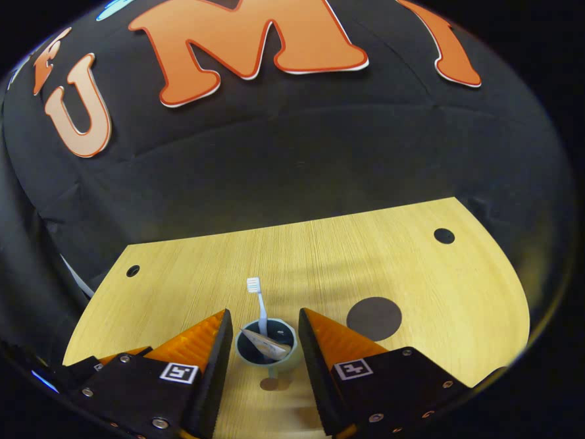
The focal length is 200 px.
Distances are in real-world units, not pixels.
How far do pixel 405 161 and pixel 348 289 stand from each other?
294 millimetres

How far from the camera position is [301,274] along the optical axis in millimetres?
334

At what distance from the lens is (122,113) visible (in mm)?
204

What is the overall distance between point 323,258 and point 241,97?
1.101ft

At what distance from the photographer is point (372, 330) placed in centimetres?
22.0

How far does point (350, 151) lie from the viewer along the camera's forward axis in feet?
1.04

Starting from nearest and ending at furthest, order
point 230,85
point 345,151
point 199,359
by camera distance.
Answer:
point 199,359 → point 230,85 → point 345,151

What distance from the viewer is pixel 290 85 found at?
0.754 ft

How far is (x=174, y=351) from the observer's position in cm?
6.8

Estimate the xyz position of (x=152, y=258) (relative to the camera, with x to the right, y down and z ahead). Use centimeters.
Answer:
(-35.9, 11.4, 41.2)

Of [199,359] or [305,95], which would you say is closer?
[199,359]

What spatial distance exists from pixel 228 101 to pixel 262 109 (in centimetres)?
5.4

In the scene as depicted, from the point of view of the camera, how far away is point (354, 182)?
14.27 inches

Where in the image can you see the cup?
[256, 354]

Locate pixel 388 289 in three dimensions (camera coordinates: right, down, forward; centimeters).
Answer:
(16.1, 12.0, 27.1)

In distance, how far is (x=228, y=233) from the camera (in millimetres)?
453

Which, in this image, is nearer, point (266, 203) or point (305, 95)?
point (305, 95)

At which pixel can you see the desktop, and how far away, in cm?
(363, 255), 33.4 cm

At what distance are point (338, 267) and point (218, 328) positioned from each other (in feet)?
0.85
